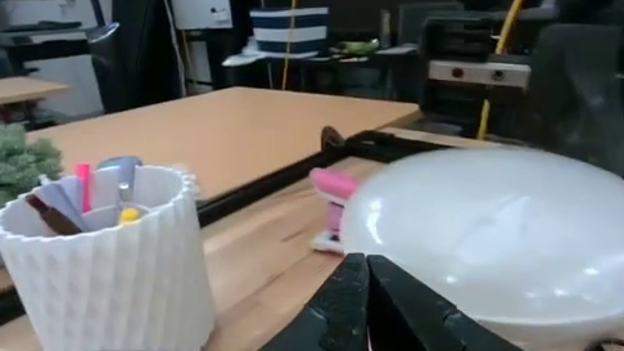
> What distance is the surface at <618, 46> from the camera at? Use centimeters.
17.9
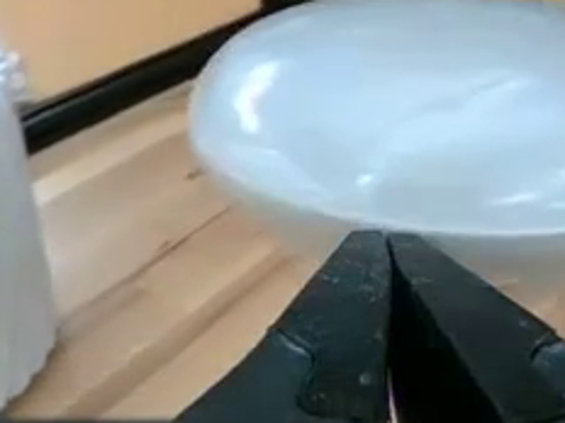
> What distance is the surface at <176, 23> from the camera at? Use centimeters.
66.1
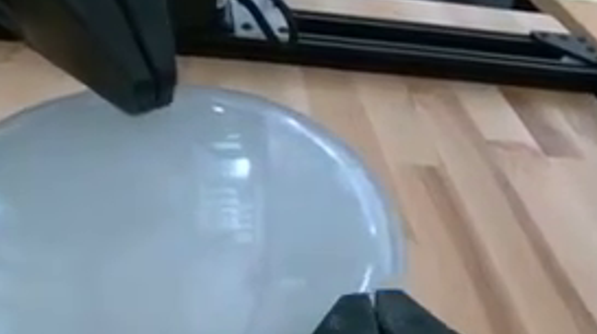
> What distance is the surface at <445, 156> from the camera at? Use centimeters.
49.6
